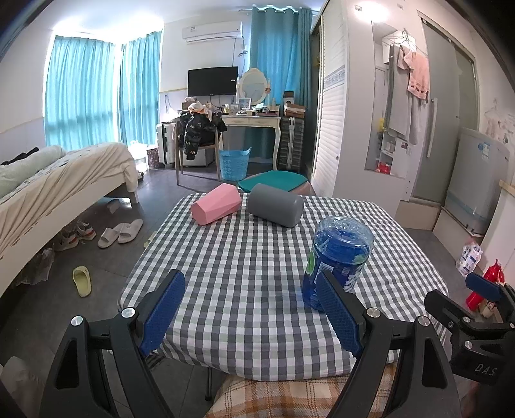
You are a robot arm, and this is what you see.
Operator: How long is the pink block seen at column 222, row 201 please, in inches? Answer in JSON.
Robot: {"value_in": 4.3}
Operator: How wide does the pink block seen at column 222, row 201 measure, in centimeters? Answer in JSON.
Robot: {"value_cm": 5.8}
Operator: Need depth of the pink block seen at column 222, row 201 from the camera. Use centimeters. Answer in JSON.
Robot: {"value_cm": 40.5}
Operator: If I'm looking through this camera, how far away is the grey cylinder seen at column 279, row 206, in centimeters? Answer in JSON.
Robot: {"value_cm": 38.7}
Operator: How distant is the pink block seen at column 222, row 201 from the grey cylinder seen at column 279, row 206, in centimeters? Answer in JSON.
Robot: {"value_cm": 11.7}
